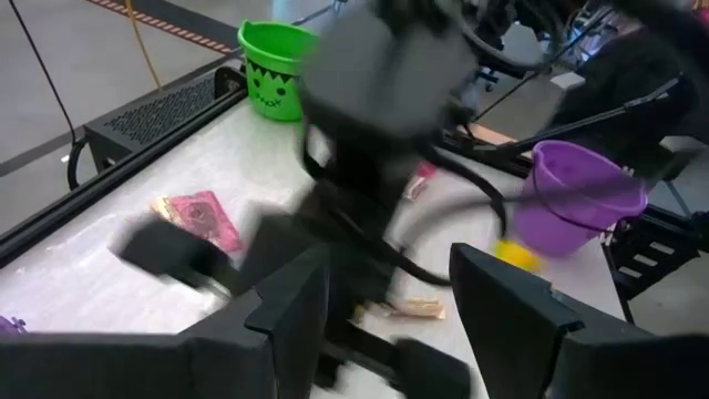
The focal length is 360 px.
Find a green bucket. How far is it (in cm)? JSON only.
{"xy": [277, 42], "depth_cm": 68.4}
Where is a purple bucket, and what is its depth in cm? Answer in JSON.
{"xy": [569, 167], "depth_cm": 59.2}
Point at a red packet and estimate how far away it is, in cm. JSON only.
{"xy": [193, 211], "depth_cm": 46.1}
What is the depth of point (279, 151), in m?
0.610
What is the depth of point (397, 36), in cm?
14.0
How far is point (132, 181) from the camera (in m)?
0.481
